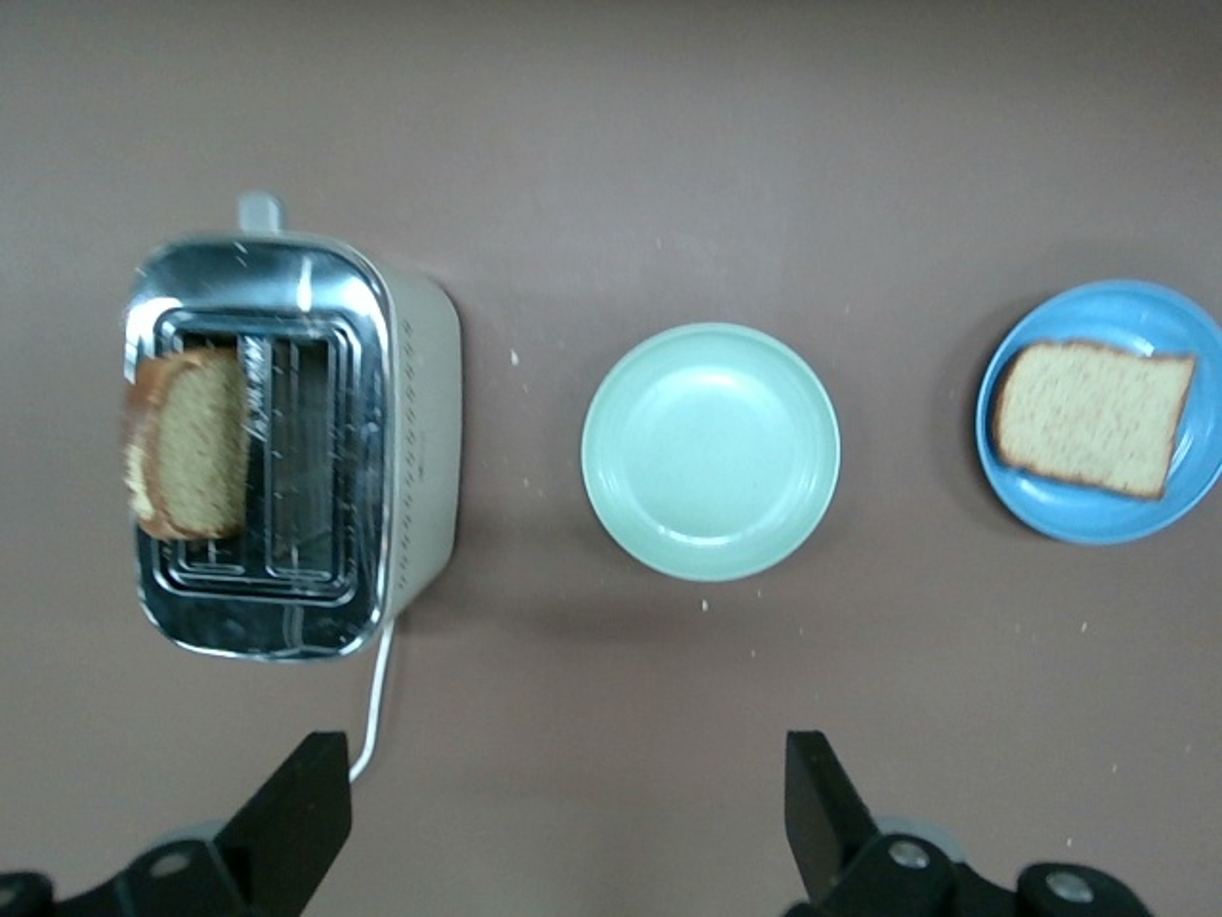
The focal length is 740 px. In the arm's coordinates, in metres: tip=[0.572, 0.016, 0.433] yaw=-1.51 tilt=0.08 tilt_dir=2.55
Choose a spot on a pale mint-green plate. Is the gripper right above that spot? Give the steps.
Pale mint-green plate: at (711, 440)
Where the gripper would land: (631, 462)
Offset right in the picture ≈ 0.064 m
Offset up in the picture ≈ 0.017 m
Picture right, in the arm's axes = (cos(yaw), sin(yaw)) = (cos(-1.51), sin(-1.51)) = (0.061, -0.998)
Picture up, in the arm's axes = (-sin(yaw), cos(yaw)) = (0.998, 0.061)
Move = offset right · picture right + offset up · picture up = 0.064 · (0.061, -0.998) + 0.017 · (0.998, 0.061) = (0.021, -0.063) m
Target = tip + move = (0.572, 0.016) + (0.021, -0.063) = (0.593, -0.047) m
Length of the move = √(0.021² + (-0.063)²) = 0.066 m
Lined up (within 0.02 m)? 0.066 ≥ 0.02, so no
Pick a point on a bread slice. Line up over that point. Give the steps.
Bread slice: at (184, 430)
Where the gripper would land: (631, 462)
Offset right in the picture ≈ -0.233 m
Offset up in the picture ≈ 0.051 m
Picture right, in the arm's axes = (cos(yaw), sin(yaw)) = (cos(-1.51), sin(-1.51)) = (0.061, -0.998)
Picture up, in the arm's axes = (-sin(yaw), cos(yaw)) = (0.998, 0.061)
Move = offset right · picture right + offset up · picture up = -0.233 · (0.061, -0.998) + 0.051 · (0.998, 0.061) = (0.037, 0.236) m
Target = tip + move = (0.572, 0.016) + (0.037, 0.236) = (0.609, 0.252) m
Length of the move = √(0.037² + 0.236²) = 0.239 m
Lined up before the move (within 0.02 m)? 0.239 ≥ 0.02, so no
